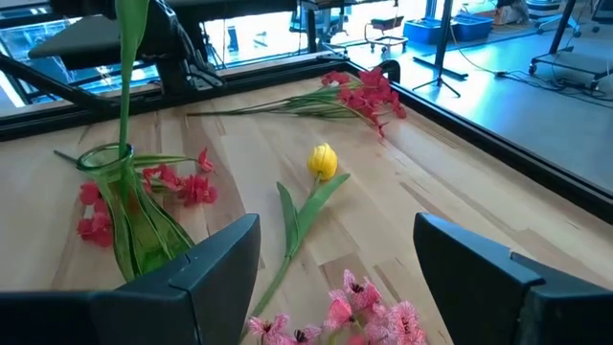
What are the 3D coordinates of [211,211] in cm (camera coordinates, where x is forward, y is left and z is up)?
(35.5, 11.5, -4.3)

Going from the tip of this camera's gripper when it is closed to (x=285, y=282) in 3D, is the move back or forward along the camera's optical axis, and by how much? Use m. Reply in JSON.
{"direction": "forward", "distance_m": 0.165}

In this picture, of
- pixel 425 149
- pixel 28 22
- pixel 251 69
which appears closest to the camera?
pixel 425 149

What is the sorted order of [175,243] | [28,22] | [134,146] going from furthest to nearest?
[28,22] > [134,146] > [175,243]

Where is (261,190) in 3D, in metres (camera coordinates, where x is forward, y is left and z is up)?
(0.381, 0.063, -0.020)

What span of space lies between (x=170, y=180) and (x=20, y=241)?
163 millimetres

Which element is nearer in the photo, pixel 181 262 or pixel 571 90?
pixel 181 262

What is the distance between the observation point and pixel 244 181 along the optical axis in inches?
15.66

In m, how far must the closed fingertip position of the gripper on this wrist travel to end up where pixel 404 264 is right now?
0.197

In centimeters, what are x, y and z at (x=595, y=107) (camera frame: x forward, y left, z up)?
(239.4, -217.0, 50.3)

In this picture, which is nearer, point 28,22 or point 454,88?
point 28,22

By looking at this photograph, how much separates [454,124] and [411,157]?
0.336 feet

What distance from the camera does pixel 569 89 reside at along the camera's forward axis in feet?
8.815

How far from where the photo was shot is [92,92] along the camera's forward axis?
23.60 inches

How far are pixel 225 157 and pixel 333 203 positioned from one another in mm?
185

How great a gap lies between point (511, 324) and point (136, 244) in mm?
262

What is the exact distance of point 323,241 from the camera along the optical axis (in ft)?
1.017

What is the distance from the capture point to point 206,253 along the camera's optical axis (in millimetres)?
75

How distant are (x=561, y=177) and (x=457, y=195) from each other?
0.111 metres

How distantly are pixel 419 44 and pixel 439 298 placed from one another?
4209 mm

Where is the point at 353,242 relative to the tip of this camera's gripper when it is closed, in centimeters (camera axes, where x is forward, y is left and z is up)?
(19.6, -2.9, -4.9)

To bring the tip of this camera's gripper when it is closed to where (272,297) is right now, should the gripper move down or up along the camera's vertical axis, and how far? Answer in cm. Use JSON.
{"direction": "down", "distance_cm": 8.6}

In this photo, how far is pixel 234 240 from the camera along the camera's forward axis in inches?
3.26

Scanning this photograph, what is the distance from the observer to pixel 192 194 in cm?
36.4

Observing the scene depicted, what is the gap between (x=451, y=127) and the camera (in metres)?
0.467

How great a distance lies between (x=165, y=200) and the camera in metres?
0.374

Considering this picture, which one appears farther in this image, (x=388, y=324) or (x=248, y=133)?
(x=248, y=133)
